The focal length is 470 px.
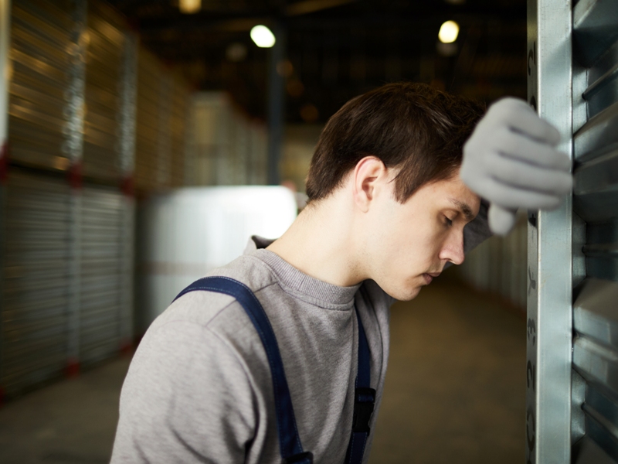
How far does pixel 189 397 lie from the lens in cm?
107

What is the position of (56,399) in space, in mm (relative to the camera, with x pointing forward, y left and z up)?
(4879, 2620, -1732)

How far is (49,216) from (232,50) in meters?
7.28

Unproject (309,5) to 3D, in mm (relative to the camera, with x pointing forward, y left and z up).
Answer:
(7332, -6, 3517)

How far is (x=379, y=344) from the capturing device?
1639 mm

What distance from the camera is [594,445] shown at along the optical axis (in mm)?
861

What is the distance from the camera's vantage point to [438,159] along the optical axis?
1.33 metres

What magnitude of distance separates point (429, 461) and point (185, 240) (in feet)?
14.6

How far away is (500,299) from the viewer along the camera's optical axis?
13258 millimetres

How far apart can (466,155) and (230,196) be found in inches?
240

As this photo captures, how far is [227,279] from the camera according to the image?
123 centimetres

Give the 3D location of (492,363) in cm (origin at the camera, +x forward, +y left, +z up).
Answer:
(663, -258, -185)

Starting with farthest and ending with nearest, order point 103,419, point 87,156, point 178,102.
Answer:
point 178,102
point 87,156
point 103,419

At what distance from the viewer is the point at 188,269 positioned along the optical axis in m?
6.82

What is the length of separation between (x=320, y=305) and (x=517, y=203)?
0.78 meters

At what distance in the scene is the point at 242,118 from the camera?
11414 mm

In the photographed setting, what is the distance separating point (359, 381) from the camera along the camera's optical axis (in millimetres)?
1501

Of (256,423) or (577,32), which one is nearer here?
(577,32)

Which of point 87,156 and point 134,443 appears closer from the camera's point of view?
point 134,443

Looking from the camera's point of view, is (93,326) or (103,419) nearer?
(103,419)

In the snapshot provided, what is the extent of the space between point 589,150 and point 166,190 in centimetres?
673

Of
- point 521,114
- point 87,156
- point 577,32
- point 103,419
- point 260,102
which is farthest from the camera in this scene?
point 260,102

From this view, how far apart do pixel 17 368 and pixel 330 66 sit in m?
11.1
